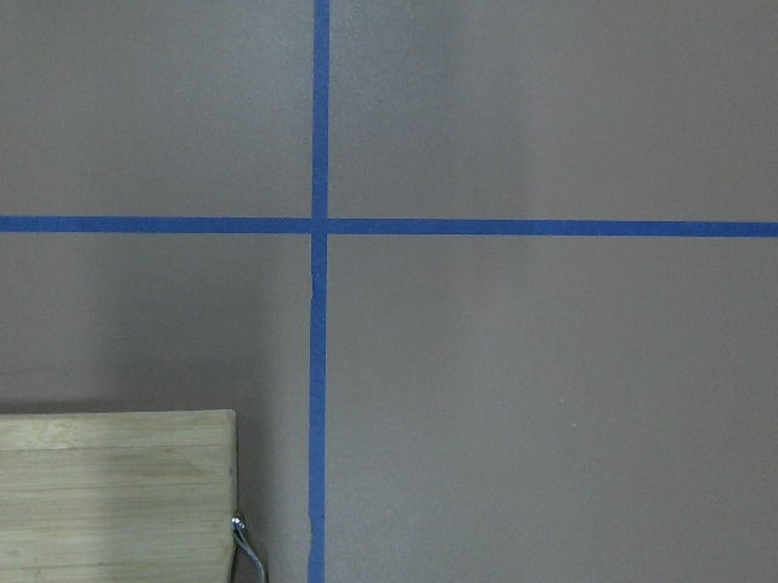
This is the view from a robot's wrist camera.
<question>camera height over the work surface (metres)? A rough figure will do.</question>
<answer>It's 0.36 metres up.</answer>
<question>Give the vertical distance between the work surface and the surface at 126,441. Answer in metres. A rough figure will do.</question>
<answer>It's 0.02 metres up.</answer>
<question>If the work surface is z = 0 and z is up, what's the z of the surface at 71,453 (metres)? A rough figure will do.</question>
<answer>Its height is 0.02 metres.</answer>
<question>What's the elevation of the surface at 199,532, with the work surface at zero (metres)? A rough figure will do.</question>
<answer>Its height is 0.02 metres.</answer>
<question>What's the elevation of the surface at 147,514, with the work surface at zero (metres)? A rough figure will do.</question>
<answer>It's 0.02 metres up.</answer>
